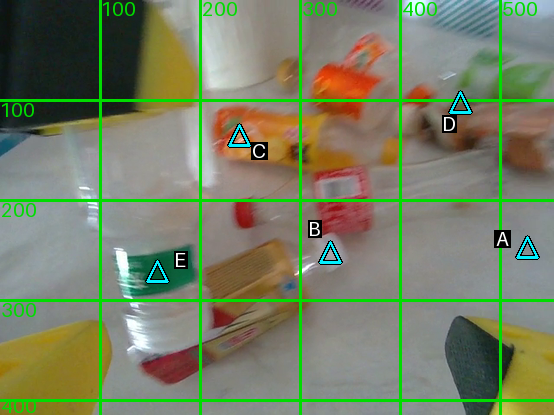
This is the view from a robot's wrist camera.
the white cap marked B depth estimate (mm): 285
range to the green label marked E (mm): 152
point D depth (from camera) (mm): 373
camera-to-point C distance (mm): 370
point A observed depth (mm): 298
